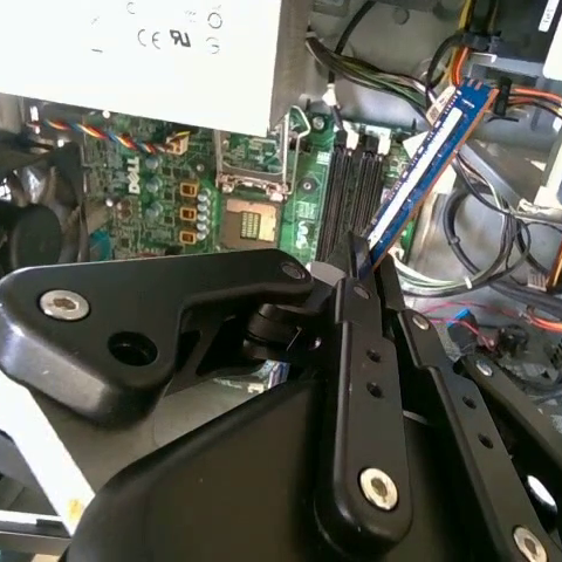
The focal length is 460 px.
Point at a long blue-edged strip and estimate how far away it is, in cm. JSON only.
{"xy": [474, 96], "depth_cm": 13.4}
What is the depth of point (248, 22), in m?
0.155
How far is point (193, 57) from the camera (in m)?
0.160
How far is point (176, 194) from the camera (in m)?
0.332
